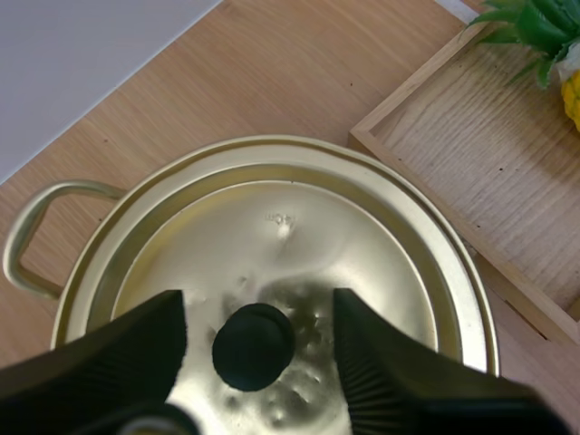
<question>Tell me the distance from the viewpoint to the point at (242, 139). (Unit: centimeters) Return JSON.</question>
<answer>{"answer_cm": 15.2}</answer>
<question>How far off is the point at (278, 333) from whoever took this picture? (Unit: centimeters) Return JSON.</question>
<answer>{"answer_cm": 11.4}</answer>
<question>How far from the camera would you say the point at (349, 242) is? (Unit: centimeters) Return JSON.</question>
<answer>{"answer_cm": 14.4}</answer>
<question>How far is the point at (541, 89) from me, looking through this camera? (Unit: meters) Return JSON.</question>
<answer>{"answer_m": 0.216}</answer>
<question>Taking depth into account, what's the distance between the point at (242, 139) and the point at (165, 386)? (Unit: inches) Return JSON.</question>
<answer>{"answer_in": 3.9}</answer>
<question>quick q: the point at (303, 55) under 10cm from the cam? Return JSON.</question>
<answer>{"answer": false}</answer>
